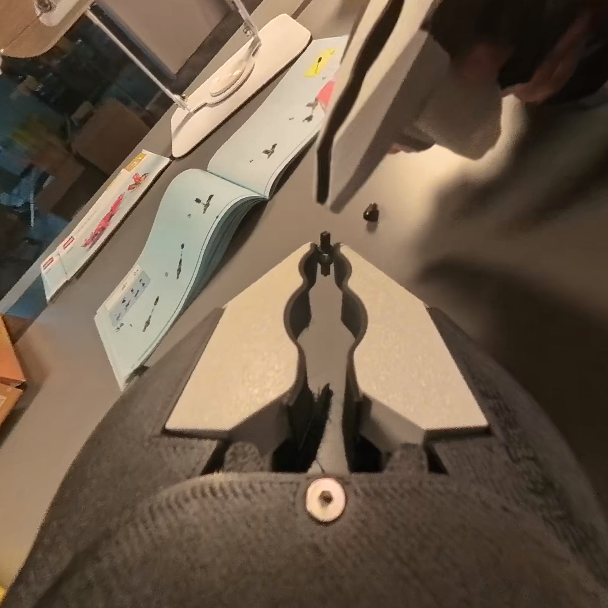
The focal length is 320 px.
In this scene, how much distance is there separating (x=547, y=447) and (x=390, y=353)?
1.39 inches

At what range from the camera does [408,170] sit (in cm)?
19.7

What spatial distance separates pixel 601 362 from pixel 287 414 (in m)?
0.119

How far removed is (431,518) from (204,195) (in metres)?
0.285

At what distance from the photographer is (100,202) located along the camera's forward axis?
1.630 feet

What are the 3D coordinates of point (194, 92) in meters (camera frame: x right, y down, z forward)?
(-0.167, -0.328, 0.488)

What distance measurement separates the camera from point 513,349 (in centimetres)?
12.9

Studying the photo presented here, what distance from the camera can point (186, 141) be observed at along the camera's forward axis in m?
0.419

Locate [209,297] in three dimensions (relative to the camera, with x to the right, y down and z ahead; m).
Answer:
(-0.073, -0.007, 0.260)

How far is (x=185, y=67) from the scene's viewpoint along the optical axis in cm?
323.4

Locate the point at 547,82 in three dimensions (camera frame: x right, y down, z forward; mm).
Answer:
(112, -102, 132)

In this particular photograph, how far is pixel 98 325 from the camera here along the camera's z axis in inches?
13.45

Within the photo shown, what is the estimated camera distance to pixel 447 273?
15.7 centimetres

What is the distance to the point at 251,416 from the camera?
6.9cm

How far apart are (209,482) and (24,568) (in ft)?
0.089

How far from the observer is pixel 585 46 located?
12.4 centimetres

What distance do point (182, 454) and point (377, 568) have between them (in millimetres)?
38
